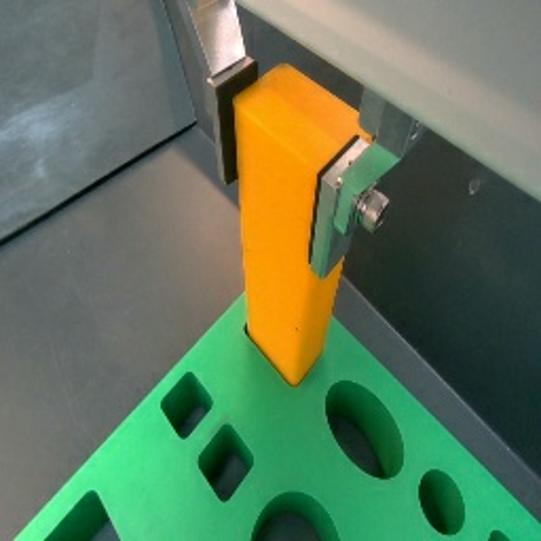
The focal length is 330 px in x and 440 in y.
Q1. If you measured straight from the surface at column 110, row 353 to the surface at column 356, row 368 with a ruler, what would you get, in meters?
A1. Approx. 0.208 m.

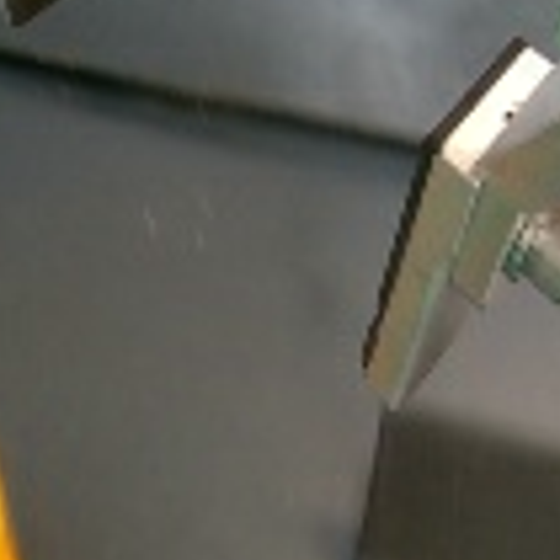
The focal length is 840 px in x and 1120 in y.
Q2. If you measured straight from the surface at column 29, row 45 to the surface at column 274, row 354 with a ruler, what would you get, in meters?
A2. Approx. 0.160 m.

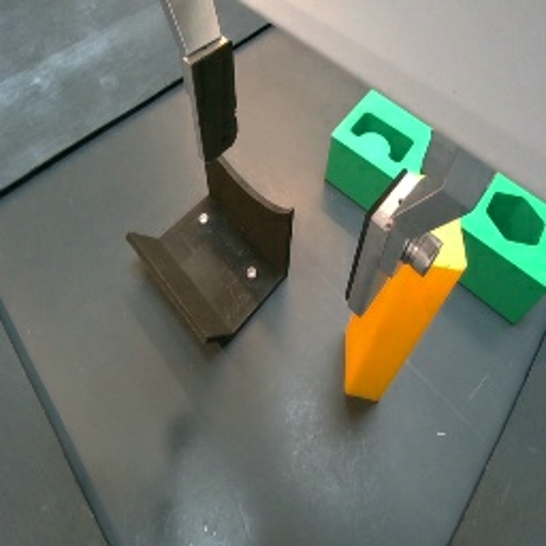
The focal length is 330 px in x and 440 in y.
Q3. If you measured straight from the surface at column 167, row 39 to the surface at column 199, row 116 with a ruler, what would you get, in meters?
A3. Approx. 0.398 m.

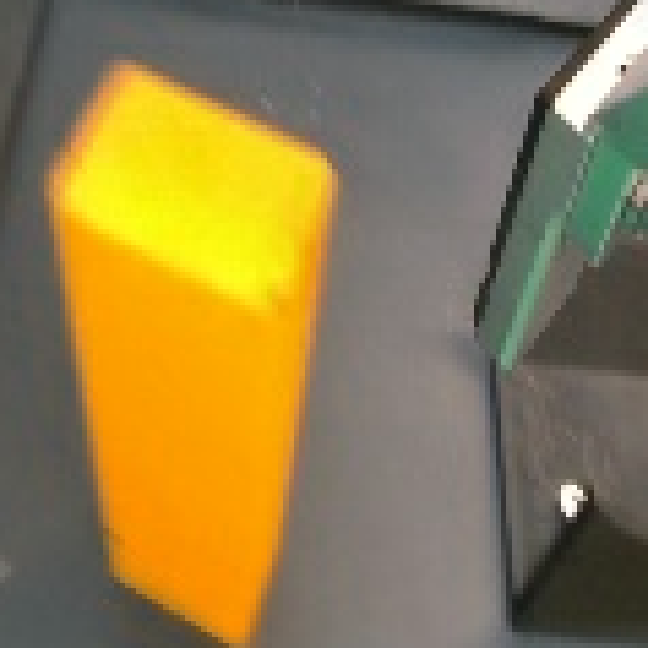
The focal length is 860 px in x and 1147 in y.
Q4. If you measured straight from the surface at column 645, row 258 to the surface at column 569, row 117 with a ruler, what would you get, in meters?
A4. Approx. 0.237 m.

